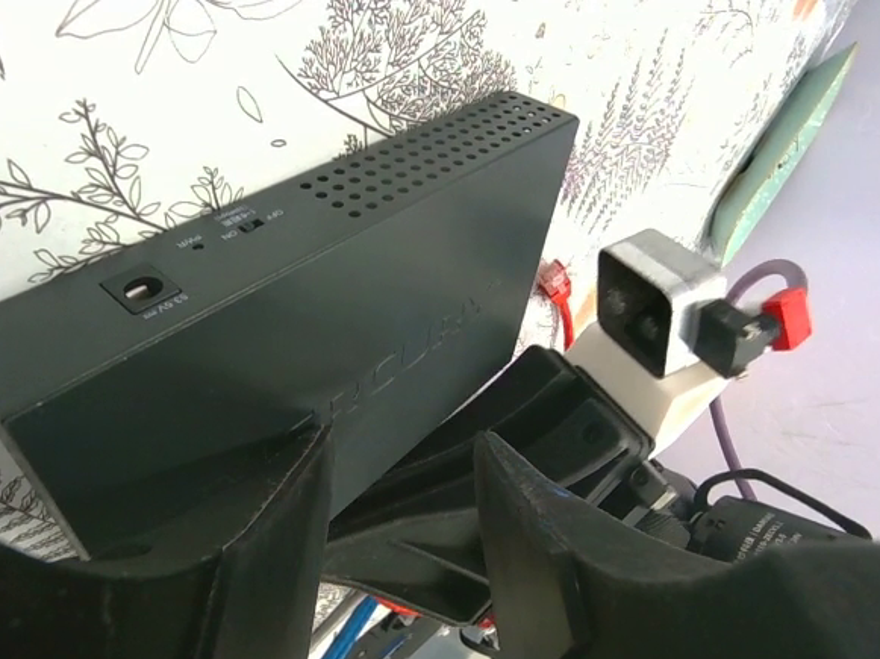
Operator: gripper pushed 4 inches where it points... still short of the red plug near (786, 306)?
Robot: no
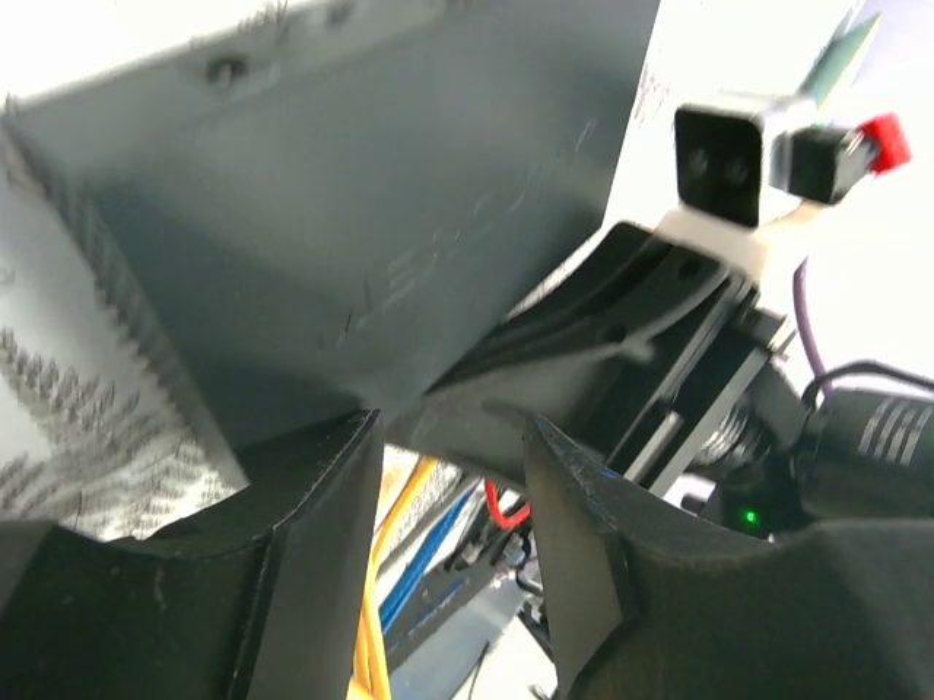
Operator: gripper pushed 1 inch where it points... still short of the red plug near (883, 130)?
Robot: yes
